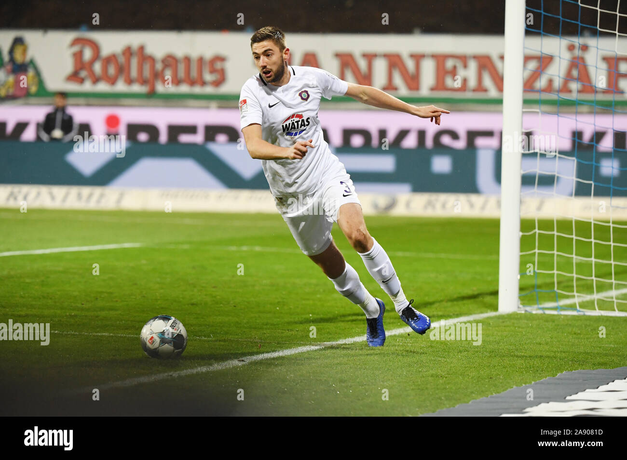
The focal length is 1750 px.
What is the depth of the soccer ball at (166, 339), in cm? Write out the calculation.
Endpoints: (139, 336), (187, 336)
True size ≈ 28.6 cm
Apparent size = 187 - 139 = 48 px
Distance from the camera = focal length * true size / apparent size = 1750 * 28.6 / 48 = 1042.7 cm
